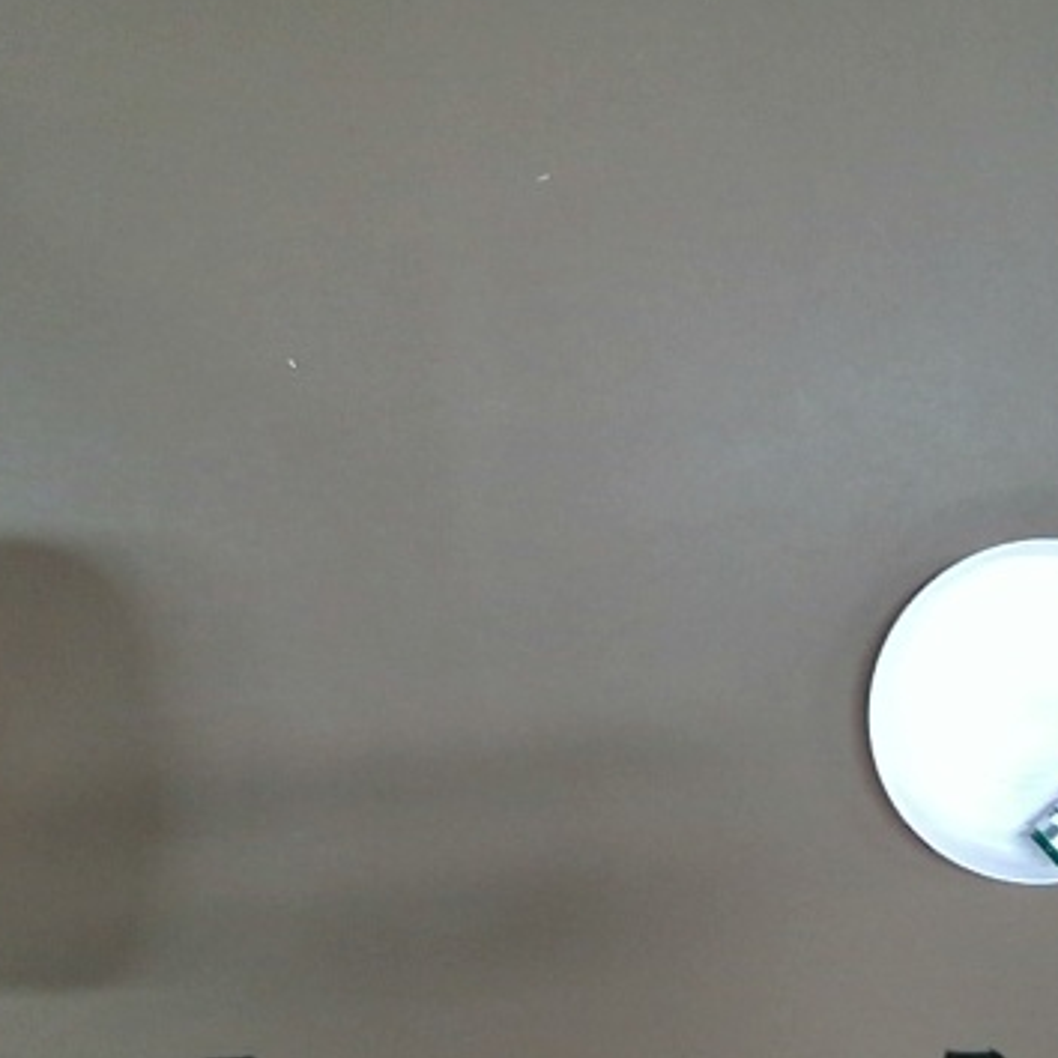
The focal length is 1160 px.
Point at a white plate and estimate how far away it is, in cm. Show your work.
Position in the image: (1047, 653)
Edges: (1043, 542), (1043, 883)
Size in pixels = 883 − 542 = 341 px
Actual size ≈ 18.3 cm
Depth = focal length × actual size ÷ size in pixels = 1160 × 18.3 ÷ 341 = 62.3 cm
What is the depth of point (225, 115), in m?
0.615
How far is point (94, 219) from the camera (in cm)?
62.2
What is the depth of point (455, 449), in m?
0.628
